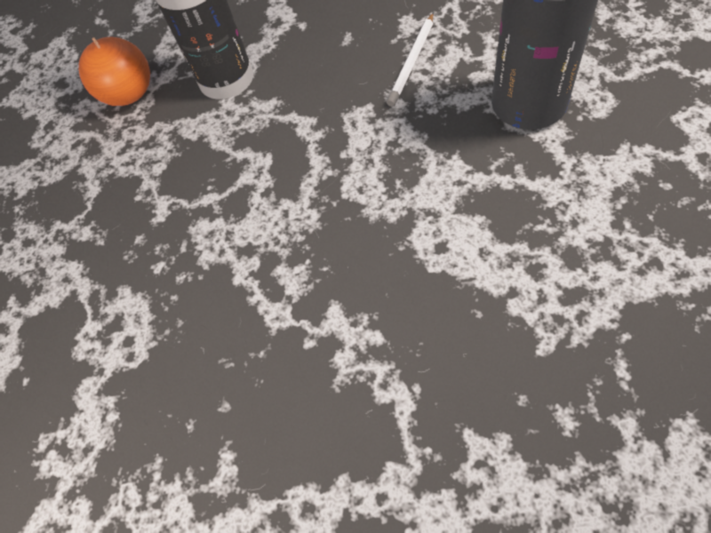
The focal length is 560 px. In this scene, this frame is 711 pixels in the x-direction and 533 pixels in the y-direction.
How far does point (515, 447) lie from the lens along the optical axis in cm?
37.2

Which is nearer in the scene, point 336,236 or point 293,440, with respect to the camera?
point 293,440

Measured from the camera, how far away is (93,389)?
16.93 inches

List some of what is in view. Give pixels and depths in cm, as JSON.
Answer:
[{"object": "pencil", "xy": [410, 61], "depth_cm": 53.6}]

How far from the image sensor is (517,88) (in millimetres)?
450

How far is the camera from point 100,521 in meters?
0.384

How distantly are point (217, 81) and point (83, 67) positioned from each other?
12.3 cm

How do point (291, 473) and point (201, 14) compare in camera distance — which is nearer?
point (291, 473)

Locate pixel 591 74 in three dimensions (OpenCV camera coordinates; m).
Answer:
(0.215, -0.175, 0.511)

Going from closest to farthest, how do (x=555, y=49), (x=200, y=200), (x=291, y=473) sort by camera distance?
(x=291, y=473), (x=555, y=49), (x=200, y=200)

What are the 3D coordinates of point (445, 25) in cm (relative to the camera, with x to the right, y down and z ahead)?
(9.1, -24.3, 56.5)

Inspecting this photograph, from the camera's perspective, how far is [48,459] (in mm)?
409

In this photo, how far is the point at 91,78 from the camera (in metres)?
0.526

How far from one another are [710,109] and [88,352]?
0.552 m

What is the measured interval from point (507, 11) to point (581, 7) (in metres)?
0.052

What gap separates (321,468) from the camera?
38.1cm

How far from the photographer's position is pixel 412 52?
0.541 metres

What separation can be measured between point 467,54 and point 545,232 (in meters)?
0.208
